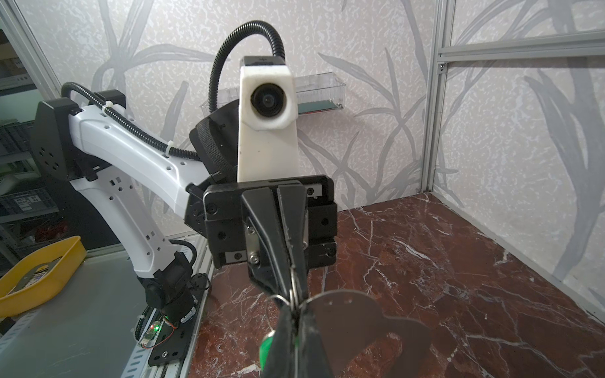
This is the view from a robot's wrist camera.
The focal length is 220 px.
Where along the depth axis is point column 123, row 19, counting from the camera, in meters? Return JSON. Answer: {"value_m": 0.520}
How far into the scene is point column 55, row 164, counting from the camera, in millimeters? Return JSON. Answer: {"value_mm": 281}
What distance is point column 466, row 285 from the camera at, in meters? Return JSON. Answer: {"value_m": 0.472}
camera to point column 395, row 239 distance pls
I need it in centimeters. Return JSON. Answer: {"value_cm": 61.2}
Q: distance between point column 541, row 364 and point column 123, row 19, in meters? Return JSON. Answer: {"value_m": 1.022}
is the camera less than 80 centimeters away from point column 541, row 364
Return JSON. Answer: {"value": true}
